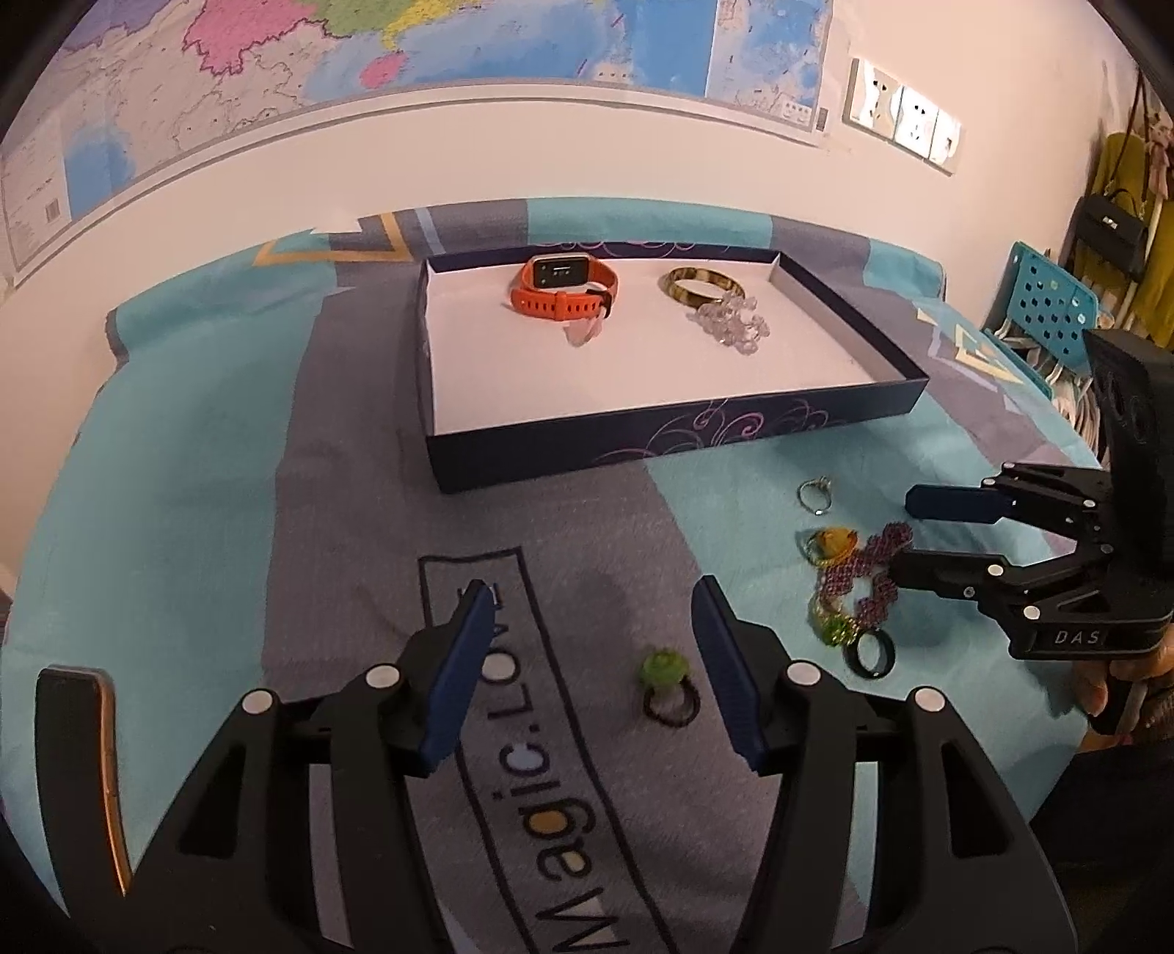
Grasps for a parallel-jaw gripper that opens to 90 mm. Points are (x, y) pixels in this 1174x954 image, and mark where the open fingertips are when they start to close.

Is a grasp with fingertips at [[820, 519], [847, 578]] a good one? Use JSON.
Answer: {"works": true}

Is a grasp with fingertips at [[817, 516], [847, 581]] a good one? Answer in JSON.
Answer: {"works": true}

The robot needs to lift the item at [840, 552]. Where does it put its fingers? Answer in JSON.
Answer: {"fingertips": [[820, 514], [846, 583]]}

